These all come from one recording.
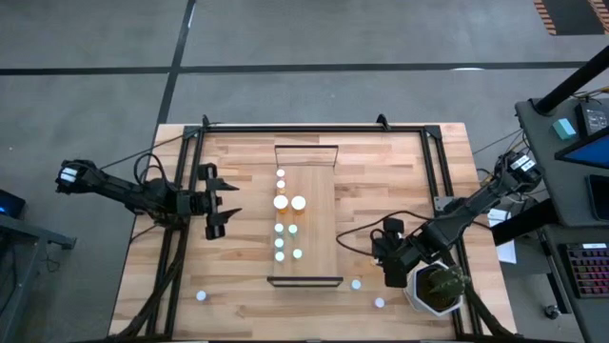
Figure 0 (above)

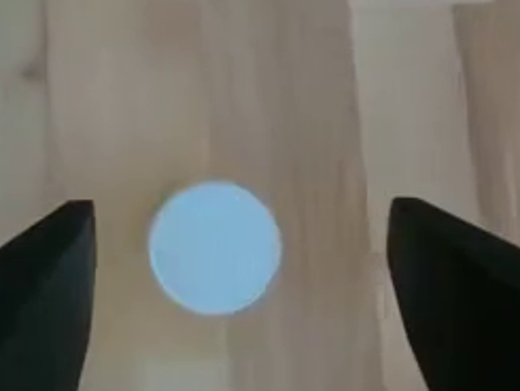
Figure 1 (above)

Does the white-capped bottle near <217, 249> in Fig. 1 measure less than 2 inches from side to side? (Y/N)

Y

